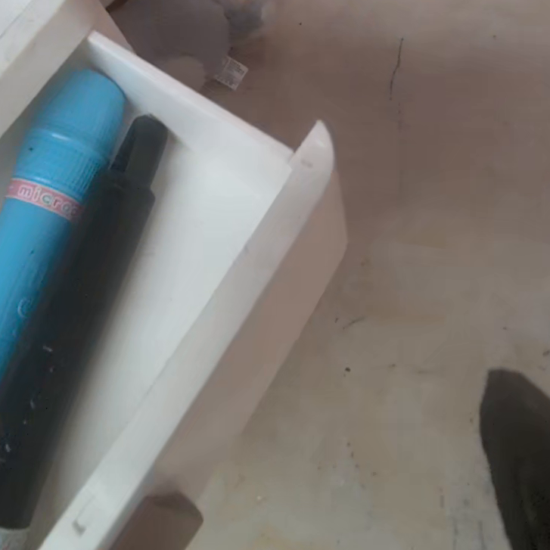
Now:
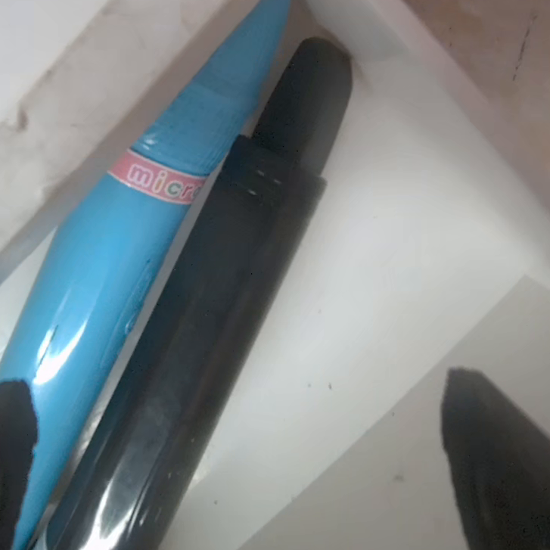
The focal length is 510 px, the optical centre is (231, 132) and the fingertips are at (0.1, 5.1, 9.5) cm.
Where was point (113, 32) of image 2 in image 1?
out of view
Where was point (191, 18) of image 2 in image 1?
[9, 57]
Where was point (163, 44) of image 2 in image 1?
out of view
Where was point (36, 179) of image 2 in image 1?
out of view
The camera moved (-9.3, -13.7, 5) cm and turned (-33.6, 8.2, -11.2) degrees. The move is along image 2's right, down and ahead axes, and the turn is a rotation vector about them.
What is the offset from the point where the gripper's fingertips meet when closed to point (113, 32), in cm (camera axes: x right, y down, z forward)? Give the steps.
Match in image 1: out of view, so can't triangulate
Depth ≈ 9.2 cm
Right of the camera = (x - centre x) × depth / focal length = (113 - 231) × 9.2 / 510 = -2.1 cm
Down from the camera = (y - centre y) × depth / focal length = (32 - 132) × 9.2 / 510 = -1.8 cm
From the fingertips = (right, down, depth) - fingertips = (-2.1, -1.8, 9.2) - (0.1, 5.1, 9.5) = (-2.2, -6.9, -0.3) cm
Between the fingers? no
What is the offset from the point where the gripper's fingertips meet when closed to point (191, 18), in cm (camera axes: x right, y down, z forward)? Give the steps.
Match in image 1: (9, 57)
Lens distortion: small
Corrected for the turn = (9, 57) rotated by (33.6, -8.2, 11.2) degrees = (-129, -440)
Disparity in y = -440 - 18 = -458 px
Pixels from centre = -440 - 132 = -572 px
Depth = (focal length × move down - pixels from centre × move ahead) / disparity = (510 × (-13.7) - (-572) × 5) / (-458) = (-6987 - (-2860)) / (-458) = -4127 / (-458) = 9.0 cm
Right of the camera = (x - centre x) × depth / focal length = (191 - 231) × 9.0 / 510 = -0.7 cm
Down from the camera = (y - centre y) × depth / focal length = (18 - 132) × 9.0 / 510 = -2.0 cm
From the fingertips = (right, down, depth) - fingertips = (-0.7, -2.0, 9.0) - (0.1, 5.1, 9.5) = (-0.8, -7.1, -0.5) cm
Between the fingers? no
